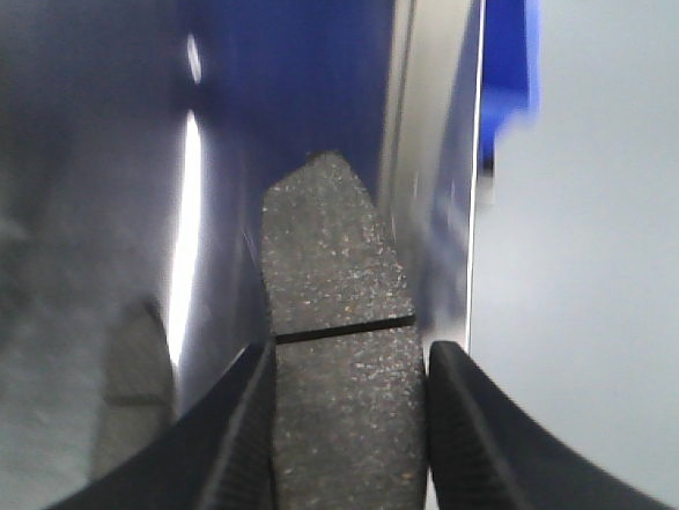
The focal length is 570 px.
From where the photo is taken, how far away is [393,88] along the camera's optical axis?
407 mm

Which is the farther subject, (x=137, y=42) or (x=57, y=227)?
(x=137, y=42)

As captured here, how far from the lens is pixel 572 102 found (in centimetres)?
123.6

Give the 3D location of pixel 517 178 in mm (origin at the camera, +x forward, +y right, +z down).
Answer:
(1190, 373, -160)

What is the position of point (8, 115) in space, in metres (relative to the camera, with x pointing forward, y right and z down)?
(0.402, -0.229, -0.097)

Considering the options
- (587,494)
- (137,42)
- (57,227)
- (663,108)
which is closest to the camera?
(587,494)

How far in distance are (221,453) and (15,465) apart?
12.10 inches

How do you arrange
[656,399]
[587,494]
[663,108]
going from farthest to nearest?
[663,108], [656,399], [587,494]

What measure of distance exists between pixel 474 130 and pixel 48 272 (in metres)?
0.291

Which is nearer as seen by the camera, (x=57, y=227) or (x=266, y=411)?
(x=266, y=411)

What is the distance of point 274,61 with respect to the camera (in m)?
0.415

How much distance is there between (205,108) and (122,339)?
0.168m

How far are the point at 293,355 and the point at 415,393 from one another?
2.7 cm

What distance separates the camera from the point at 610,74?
1.200m

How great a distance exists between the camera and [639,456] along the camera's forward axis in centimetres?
102.9

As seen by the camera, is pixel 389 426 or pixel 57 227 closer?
pixel 389 426

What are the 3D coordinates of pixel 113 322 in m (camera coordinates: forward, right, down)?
(0.349, -0.135, 0.040)

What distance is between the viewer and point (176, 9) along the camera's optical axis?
43.1 cm

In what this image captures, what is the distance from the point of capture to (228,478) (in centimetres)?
7.6

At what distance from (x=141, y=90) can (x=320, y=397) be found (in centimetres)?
35.2

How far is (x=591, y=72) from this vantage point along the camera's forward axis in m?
1.195

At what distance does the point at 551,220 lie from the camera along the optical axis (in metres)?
1.166

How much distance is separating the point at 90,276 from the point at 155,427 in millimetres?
106
